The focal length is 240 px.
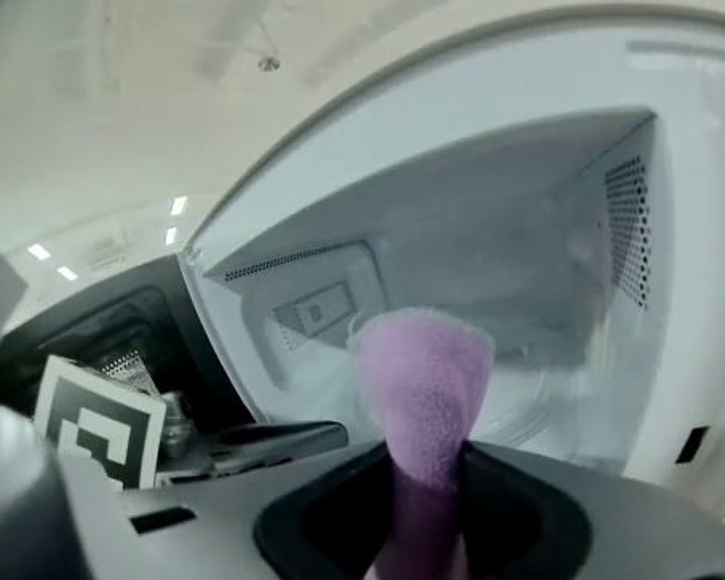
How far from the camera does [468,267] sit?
0.33m

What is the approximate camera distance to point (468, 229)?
0.31 metres

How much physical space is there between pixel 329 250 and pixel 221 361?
184mm

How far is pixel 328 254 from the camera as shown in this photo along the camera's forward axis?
32.6 centimetres

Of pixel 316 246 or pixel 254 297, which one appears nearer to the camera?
pixel 254 297

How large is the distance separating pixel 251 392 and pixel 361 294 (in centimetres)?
21.4

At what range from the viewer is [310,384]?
0.27 meters

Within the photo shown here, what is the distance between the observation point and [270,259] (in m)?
0.25

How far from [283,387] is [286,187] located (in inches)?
8.21

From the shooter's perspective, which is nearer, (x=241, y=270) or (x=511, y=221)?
(x=241, y=270)

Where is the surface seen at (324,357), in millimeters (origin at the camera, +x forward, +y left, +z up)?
(307, 50, -85)

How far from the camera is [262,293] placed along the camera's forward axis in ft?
0.83

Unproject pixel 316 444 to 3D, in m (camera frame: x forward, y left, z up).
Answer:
(0.157, 0.038, -0.110)

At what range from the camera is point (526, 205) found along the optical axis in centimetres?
25.6

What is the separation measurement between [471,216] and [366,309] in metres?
0.21

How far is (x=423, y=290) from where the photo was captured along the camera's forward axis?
1.244ft

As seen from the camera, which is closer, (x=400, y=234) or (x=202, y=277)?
(x=202, y=277)

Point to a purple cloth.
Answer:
(422, 393)
